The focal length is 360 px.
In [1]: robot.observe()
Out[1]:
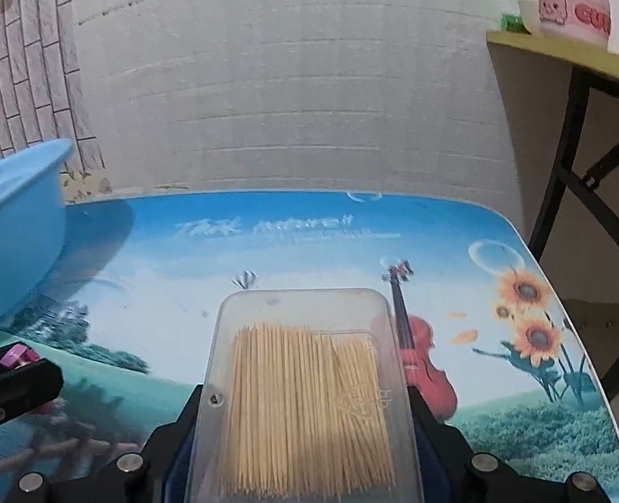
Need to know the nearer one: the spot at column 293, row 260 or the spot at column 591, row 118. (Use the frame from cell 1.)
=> spot at column 293, row 260
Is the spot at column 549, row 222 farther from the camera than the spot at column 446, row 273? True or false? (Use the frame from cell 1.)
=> true
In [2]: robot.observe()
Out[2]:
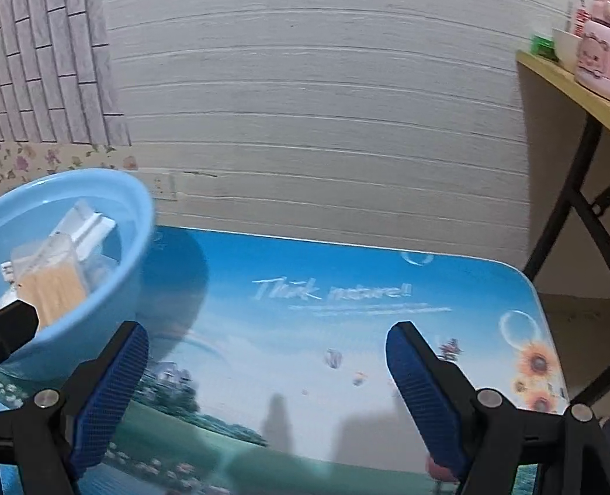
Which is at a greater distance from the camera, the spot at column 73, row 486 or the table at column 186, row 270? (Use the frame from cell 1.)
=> table at column 186, row 270
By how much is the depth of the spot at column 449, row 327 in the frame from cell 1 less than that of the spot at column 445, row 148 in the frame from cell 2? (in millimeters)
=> 523
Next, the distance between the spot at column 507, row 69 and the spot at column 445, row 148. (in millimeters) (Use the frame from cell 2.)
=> 229
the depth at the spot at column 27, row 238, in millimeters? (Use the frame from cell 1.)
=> 213
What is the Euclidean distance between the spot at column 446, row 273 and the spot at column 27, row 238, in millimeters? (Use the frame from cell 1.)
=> 316
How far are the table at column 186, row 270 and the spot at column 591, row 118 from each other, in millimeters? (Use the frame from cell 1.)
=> 813
